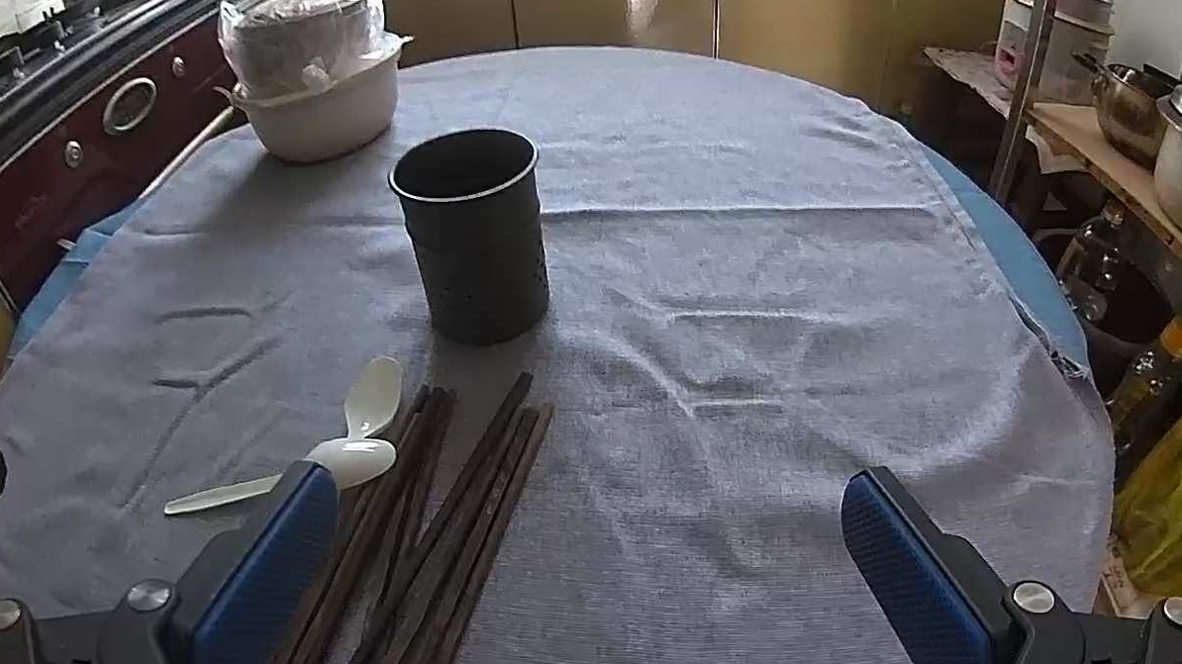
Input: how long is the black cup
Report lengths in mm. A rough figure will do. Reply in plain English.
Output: In real life, the black cup is about 125 millimeters long.
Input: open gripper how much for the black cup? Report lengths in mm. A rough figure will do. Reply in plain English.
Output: In reality, the black cup is 69 millimeters wide.
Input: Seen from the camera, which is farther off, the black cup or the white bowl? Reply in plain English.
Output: Seen from the camera, of the black cup and the white bowl the further one is the white bowl.
